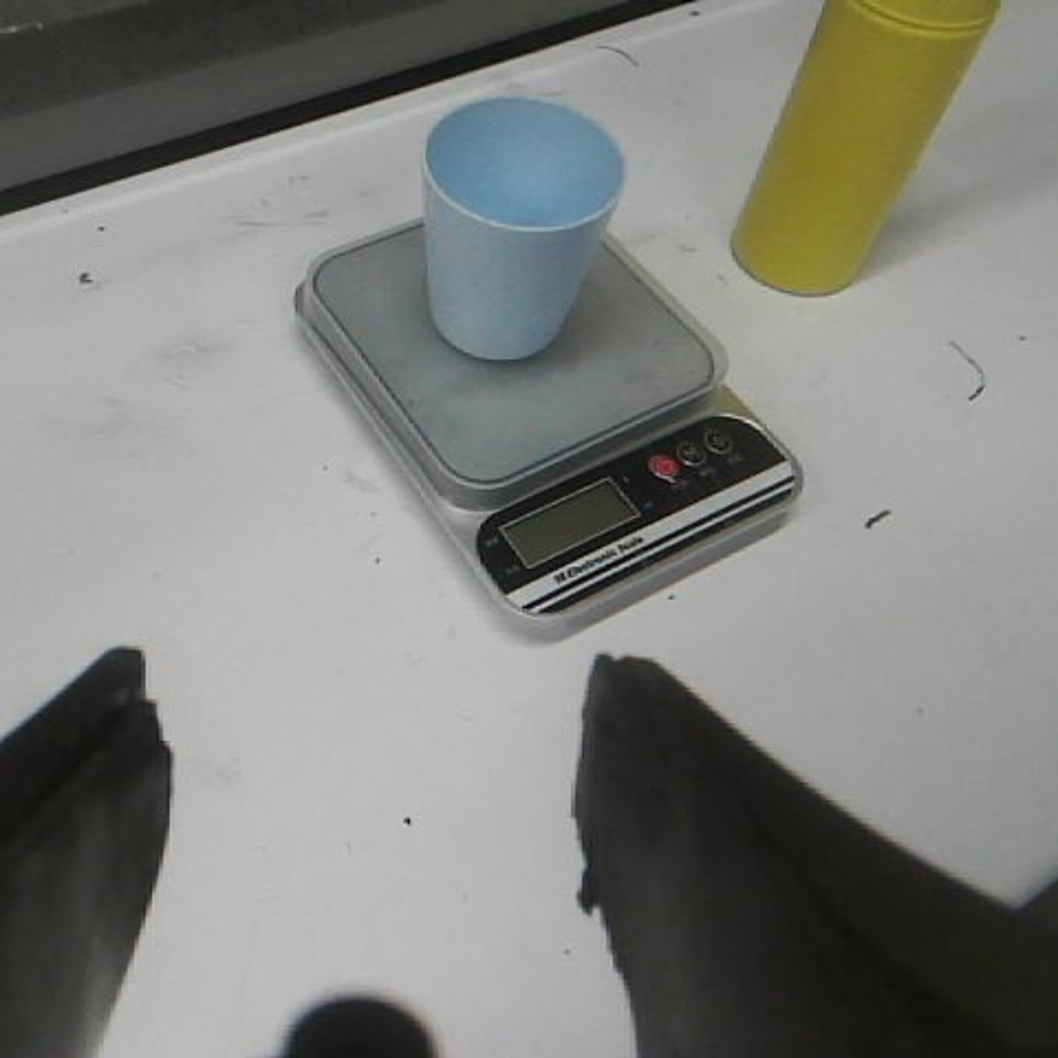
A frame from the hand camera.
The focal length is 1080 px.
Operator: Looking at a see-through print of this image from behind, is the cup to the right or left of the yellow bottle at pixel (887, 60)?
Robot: Right
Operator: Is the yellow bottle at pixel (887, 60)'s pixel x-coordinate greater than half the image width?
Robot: Yes
